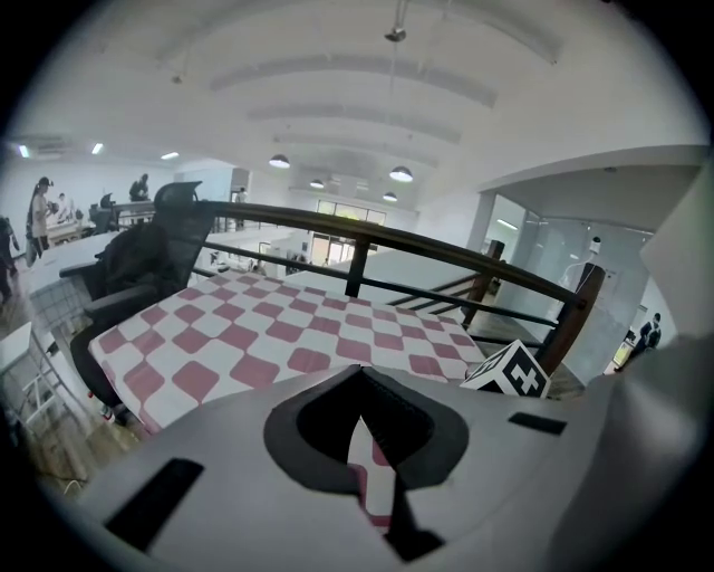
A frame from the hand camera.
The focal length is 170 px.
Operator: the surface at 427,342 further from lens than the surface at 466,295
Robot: Nope
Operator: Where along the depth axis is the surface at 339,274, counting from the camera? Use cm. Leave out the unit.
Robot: 71.8
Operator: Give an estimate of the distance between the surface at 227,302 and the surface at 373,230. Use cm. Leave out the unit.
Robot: 55.3
